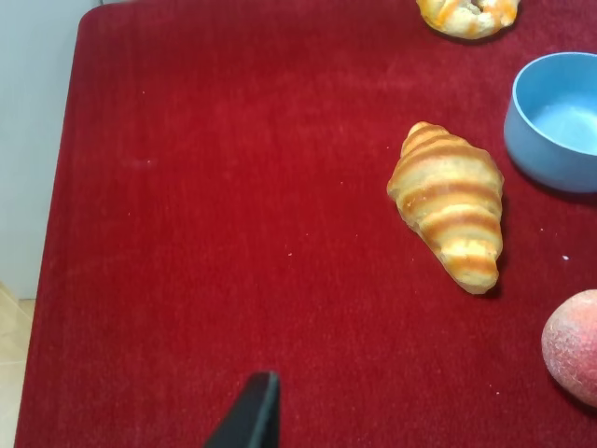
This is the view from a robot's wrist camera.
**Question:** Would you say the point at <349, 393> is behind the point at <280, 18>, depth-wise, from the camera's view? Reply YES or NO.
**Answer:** NO.

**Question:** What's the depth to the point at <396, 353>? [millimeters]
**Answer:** 356 millimetres.

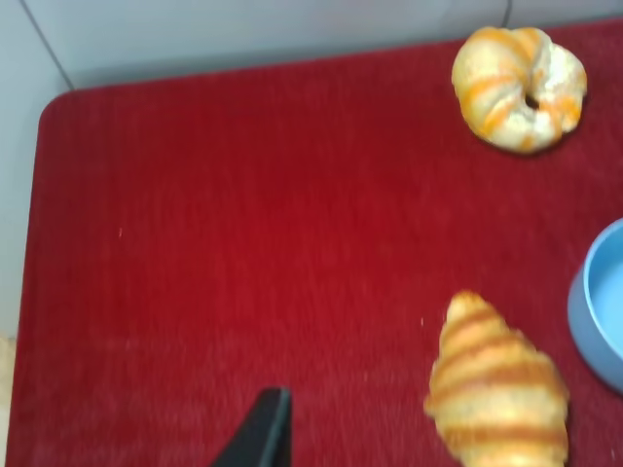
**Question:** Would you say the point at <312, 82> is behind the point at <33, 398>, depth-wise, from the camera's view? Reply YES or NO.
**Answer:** YES.

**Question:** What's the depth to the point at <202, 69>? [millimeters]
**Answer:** 549 millimetres.

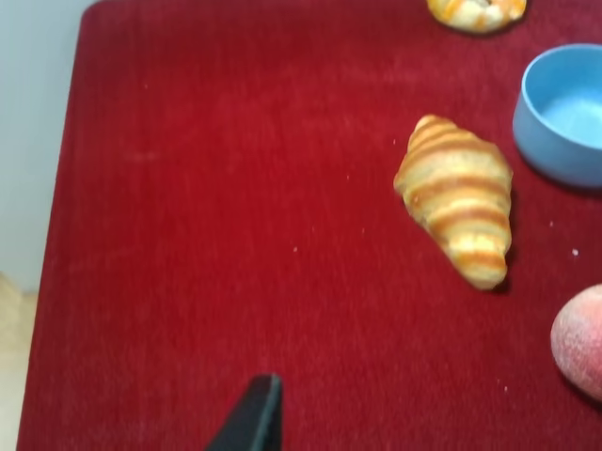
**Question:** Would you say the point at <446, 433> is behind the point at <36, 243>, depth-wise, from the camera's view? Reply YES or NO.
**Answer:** NO.

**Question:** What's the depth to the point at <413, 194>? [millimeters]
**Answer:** 399 millimetres.

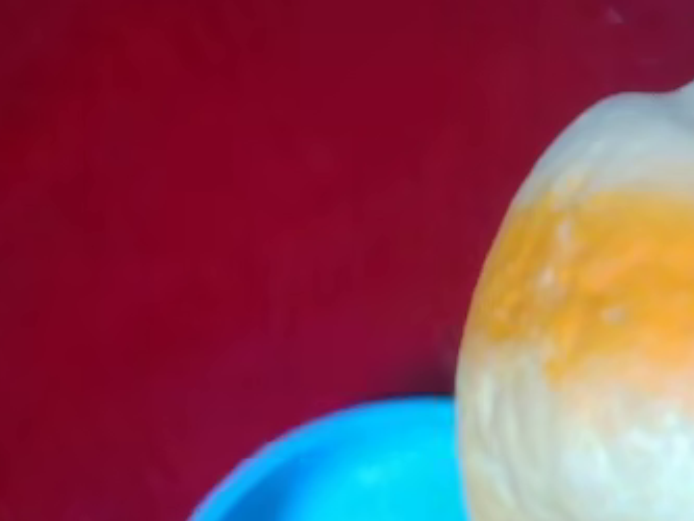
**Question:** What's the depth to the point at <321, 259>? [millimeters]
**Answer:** 326 millimetres.

